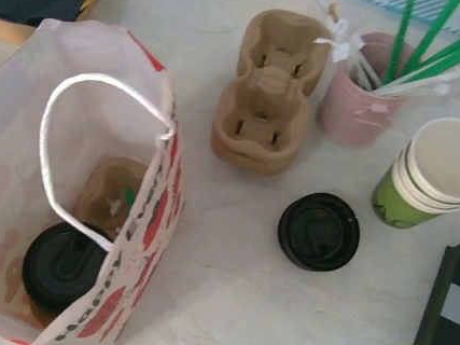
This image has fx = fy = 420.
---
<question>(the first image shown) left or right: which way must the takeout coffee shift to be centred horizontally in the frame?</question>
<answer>right</answer>
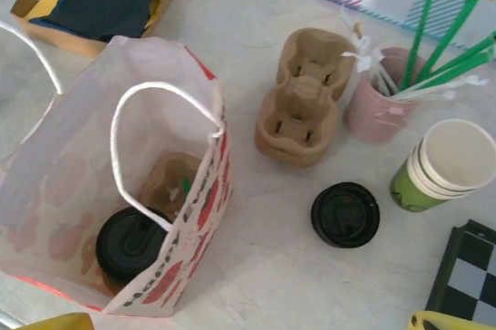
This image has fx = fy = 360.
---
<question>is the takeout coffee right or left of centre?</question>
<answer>left</answer>
